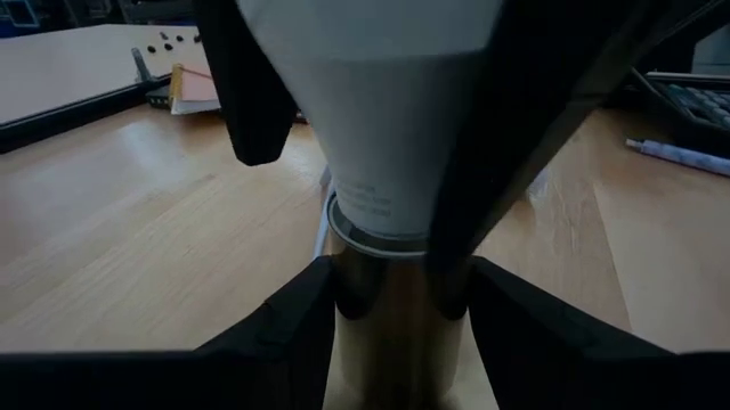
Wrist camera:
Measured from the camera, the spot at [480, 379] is 12.8 cm away.
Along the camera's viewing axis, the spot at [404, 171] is 6.8 cm out.
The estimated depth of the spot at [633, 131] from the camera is 31.9 cm.
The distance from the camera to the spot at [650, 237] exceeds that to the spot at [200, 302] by 3.2 cm.
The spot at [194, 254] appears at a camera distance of 19.6 cm.
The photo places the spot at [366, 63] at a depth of 5.4 cm.
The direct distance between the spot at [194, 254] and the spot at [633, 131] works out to 35.9 cm.
